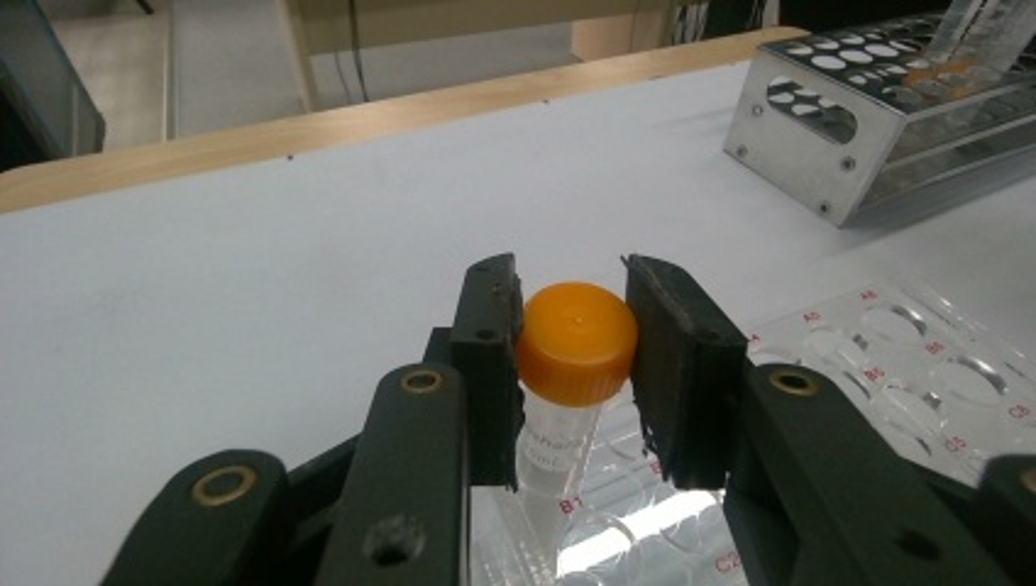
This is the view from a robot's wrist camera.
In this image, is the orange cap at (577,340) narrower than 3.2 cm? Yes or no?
Yes

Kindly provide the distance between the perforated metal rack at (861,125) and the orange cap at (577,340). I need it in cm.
27.7

